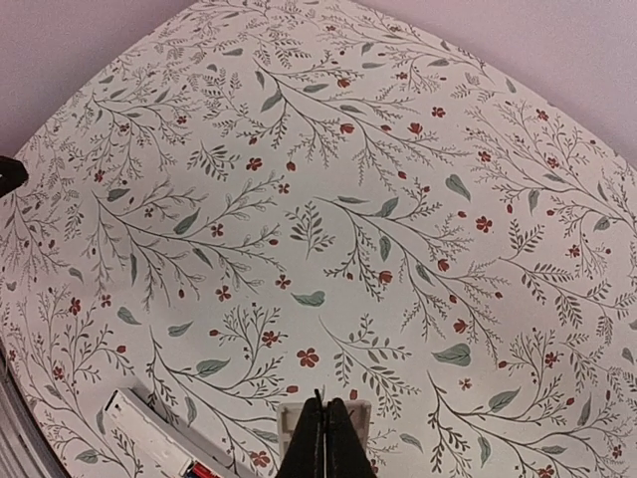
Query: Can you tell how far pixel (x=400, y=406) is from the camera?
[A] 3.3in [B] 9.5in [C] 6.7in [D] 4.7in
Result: B
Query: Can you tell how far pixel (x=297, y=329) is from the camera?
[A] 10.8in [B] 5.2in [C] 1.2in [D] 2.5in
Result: A
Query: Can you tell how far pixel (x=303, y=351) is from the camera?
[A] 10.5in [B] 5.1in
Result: A
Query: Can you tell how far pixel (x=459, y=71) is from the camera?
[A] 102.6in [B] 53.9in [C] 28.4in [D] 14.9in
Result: D
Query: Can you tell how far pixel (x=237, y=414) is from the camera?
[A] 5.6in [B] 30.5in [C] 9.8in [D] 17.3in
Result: C
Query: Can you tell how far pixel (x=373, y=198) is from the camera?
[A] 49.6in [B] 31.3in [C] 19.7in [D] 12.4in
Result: D
